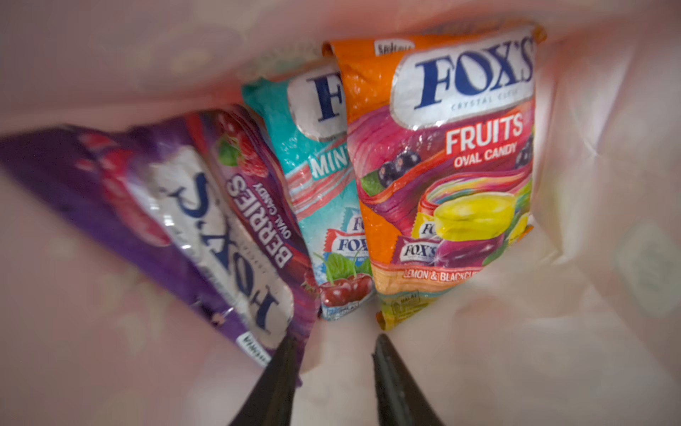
How far into the scene is the point at (136,159), counting from the camera?
A. 1.3 in
B. 2.9 in

B.

What distance separates the point at (324,122) from the camera?
A. 4.1 in
B. 2.1 in

A.

Could you estimate how far the point at (338,224) is from the camera?
A. 4.8 in
B. 3.0 in

A.

need distance the point at (338,224) to the point at (289,318)
A. 5.3 in
B. 3.2 in
C. 1.2 in
D. 2.0 in

D.

Depth estimate for the point at (454,178), please.
A. 3.1 in
B. 6.2 in
C. 2.2 in
D. 4.4 in

D.

Report the depth value at the point at (448,123).
A. 3.9 in
B. 7.9 in

A.

